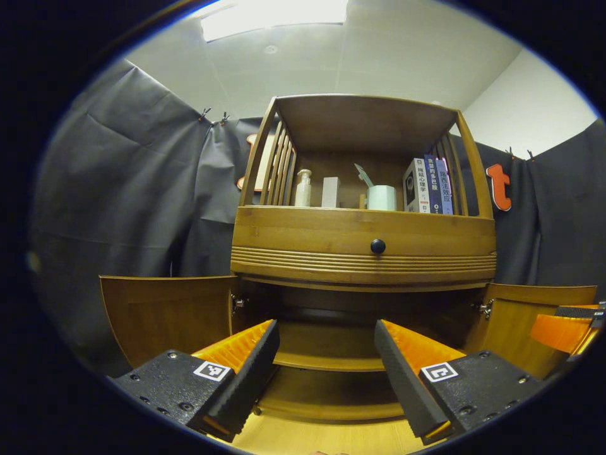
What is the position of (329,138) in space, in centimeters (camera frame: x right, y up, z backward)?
(9.0, 37.6, -67.7)

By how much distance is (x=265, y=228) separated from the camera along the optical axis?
383mm

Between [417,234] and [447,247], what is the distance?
0.07 metres

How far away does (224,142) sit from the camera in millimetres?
943

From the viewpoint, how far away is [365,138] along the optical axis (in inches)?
25.14

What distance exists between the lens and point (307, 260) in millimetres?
352

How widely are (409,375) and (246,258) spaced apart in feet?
1.17

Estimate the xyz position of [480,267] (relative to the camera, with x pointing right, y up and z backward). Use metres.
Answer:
(0.341, -0.090, -0.272)

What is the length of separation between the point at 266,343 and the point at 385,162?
77.9cm

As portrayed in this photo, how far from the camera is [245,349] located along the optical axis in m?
0.10

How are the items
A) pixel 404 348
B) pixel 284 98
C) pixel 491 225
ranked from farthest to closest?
pixel 284 98 > pixel 491 225 > pixel 404 348

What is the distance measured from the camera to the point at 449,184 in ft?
1.49

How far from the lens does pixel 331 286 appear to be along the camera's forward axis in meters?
0.34

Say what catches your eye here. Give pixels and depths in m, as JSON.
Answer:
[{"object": "cabinet", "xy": [362, 242], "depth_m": 0.339}]

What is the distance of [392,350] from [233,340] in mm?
101

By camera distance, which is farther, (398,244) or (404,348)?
(398,244)

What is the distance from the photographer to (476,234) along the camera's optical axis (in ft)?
0.95
